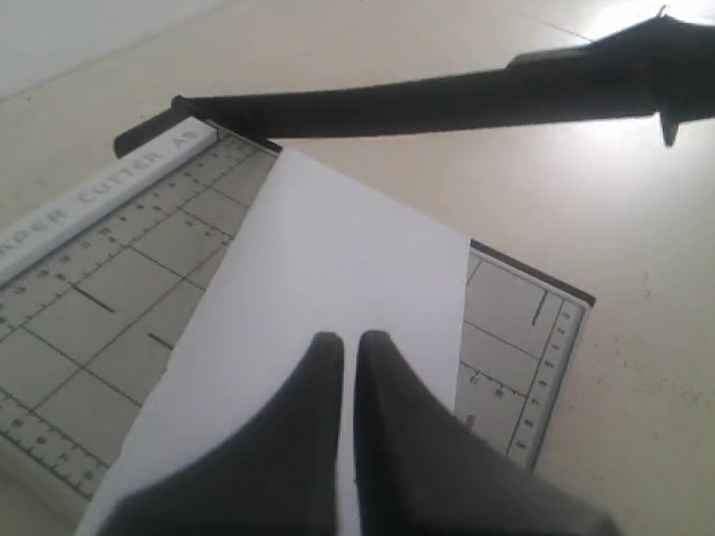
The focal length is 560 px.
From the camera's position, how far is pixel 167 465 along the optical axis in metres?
0.175

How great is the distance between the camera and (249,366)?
0.203 m

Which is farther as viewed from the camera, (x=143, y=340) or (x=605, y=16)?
(x=605, y=16)

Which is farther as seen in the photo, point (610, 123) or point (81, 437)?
point (610, 123)

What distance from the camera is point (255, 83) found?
40.0cm

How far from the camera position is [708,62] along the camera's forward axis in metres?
0.175

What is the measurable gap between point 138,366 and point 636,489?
0.199 m

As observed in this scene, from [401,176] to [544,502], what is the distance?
30.0cm

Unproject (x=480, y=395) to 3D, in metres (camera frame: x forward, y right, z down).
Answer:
(0.210, 0.045, 0.047)

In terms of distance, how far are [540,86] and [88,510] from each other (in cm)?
20.2

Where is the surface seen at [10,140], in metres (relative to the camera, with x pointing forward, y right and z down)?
(0.321, -0.198, -0.073)

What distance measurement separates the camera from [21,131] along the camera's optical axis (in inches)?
12.90

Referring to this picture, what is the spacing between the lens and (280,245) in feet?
0.803

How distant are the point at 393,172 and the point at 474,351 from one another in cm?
16.1

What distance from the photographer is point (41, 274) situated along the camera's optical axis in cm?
21.9

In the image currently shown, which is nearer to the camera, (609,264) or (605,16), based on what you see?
(609,264)

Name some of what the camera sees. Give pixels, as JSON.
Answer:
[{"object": "paper", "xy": [337, 258]}]

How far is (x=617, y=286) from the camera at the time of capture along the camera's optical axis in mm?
309
